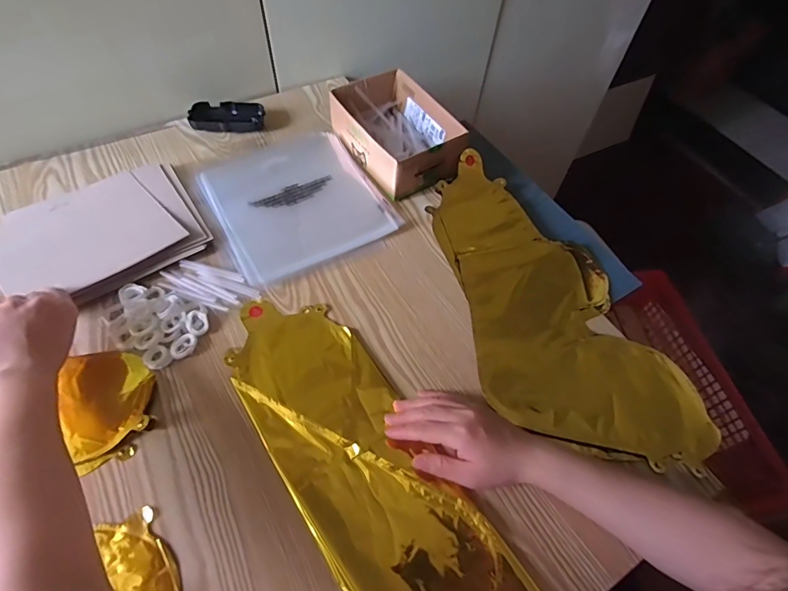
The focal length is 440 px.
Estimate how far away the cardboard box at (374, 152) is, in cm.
63.1
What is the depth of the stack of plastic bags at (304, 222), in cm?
59.8
